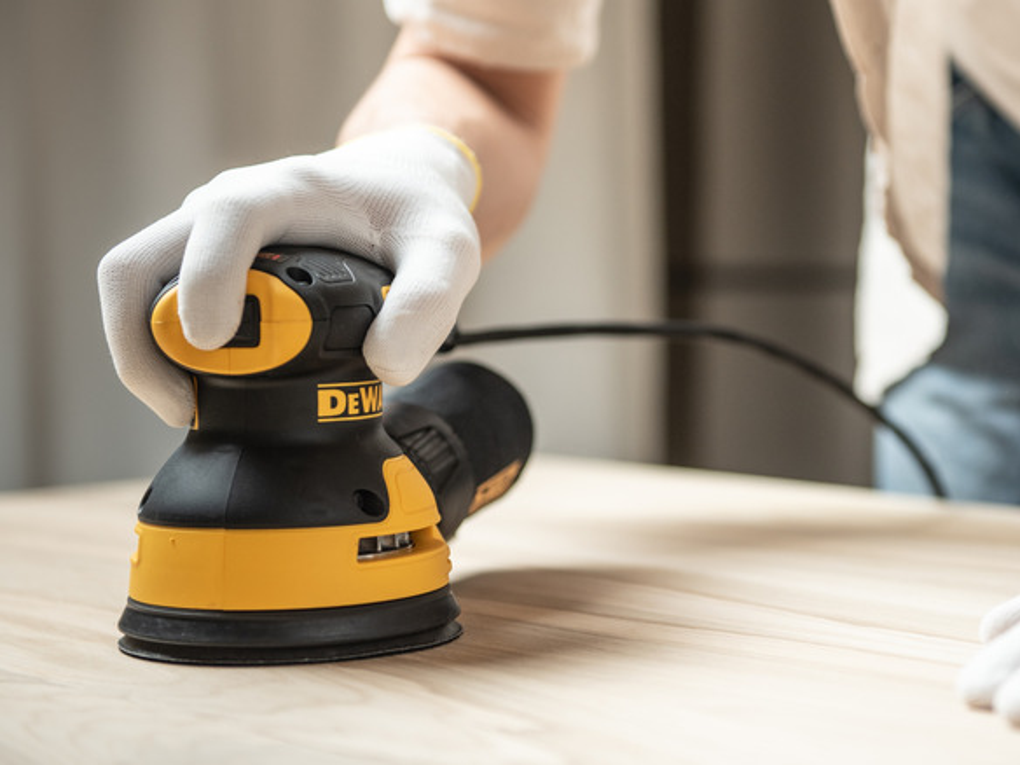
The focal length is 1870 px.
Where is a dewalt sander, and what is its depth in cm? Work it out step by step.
Position in the image: (311, 481)
Endpoints: (224, 662), (388, 275)
Size in the image = √((388 − 224)² + (662 − 275)²) = 420 px
Physical size ≈ 15.5 cm
Depth = focal length × physical size ÷ size in the image = 1870 × 15.5 ÷ 420 = 69.0 cm
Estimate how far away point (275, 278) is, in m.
0.666
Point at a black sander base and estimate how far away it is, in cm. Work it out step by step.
Position in the image: (290, 631)
Endpoints: (119, 641), (458, 624)
Size in the image = √((458 − 119)² + (641 − 624)²) = 339 px
Physical size ≈ 12.5 cm
Depth = focal length × physical size ÷ size in the image = 1870 × 12.5 ÷ 339 = 69.0 cm
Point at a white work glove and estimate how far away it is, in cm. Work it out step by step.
Position in the image: (304, 206)
Endpoints: (102, 315), (475, 199)
Size in the image = √((475 − 102)² + (315 − 199)²) = 391 px
Physical size ≈ 14.5 cm
Depth = focal length × physical size ÷ size in the image = 1870 × 14.5 ÷ 391 = 69.3 cm
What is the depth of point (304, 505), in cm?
68.0
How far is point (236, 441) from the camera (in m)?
0.693
